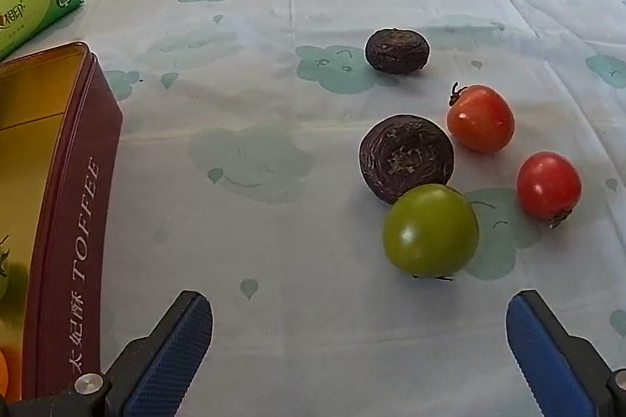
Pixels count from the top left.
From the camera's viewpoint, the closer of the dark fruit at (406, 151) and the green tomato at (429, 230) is the green tomato.
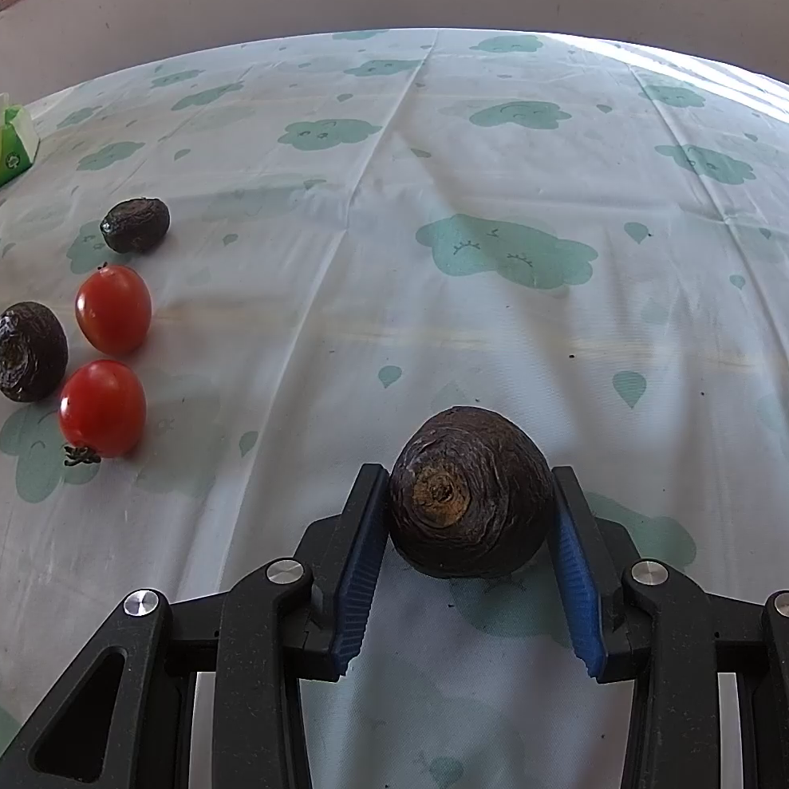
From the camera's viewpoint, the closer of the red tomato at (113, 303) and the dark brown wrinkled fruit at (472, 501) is the dark brown wrinkled fruit.
